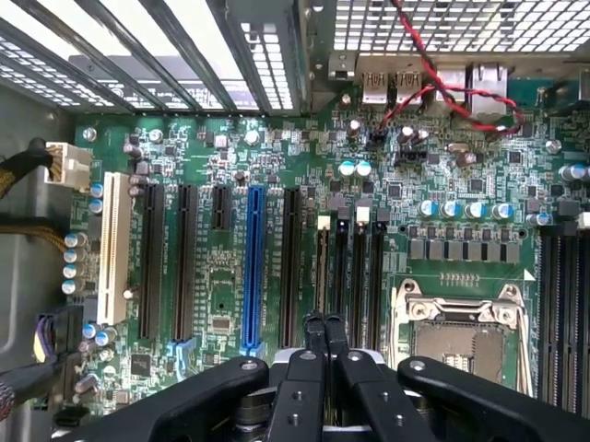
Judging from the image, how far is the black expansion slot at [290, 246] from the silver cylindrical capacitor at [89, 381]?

5.6 in

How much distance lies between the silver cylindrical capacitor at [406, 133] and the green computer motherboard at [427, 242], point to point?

2.4 in

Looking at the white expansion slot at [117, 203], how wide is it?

0.6 in

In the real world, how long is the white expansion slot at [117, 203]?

3.3 in

